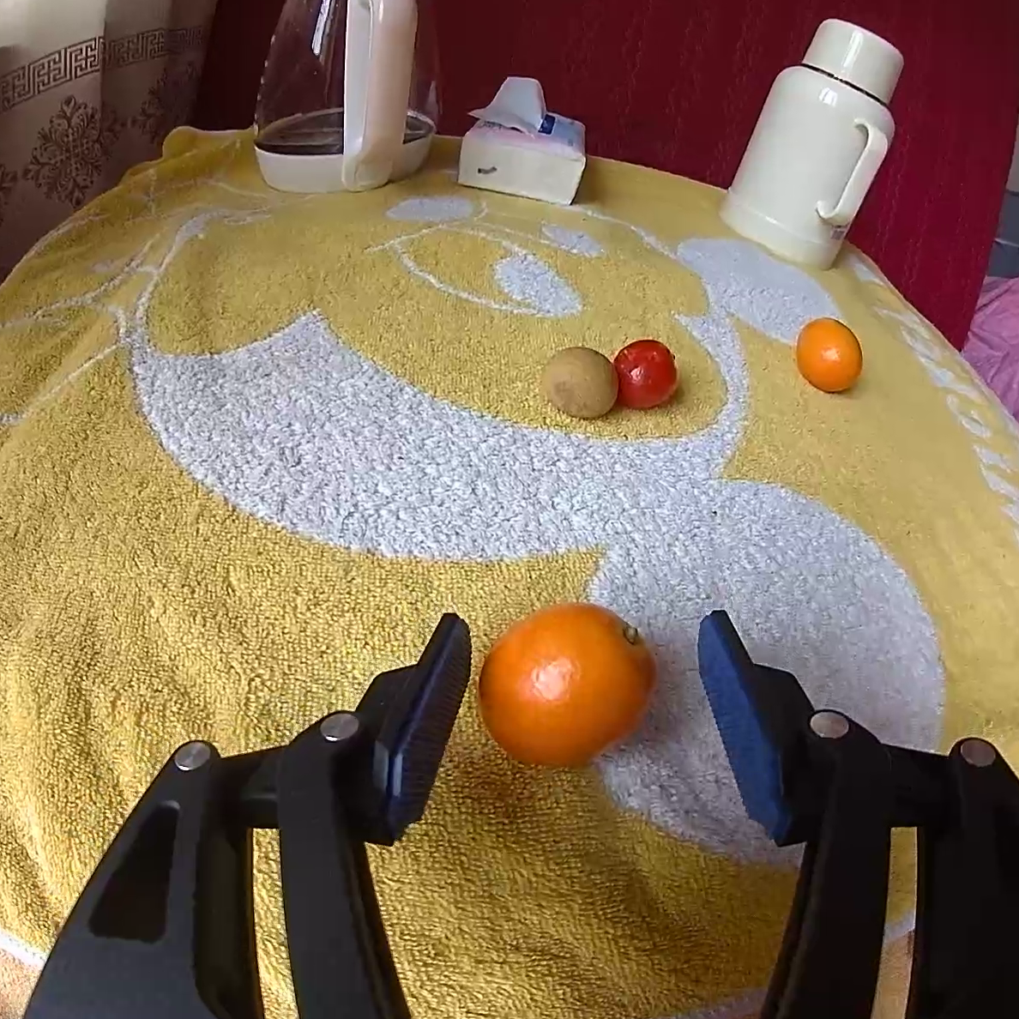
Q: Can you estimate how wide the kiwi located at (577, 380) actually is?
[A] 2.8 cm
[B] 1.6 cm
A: [A] 2.8 cm
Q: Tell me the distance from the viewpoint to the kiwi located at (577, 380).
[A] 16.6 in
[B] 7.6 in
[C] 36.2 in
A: [B] 7.6 in
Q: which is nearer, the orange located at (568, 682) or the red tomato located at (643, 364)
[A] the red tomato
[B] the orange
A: [B] the orange
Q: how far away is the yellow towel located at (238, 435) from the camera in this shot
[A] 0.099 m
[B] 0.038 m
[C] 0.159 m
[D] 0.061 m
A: [C] 0.159 m
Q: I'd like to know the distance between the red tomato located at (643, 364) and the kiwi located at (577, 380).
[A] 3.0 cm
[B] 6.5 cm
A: [A] 3.0 cm
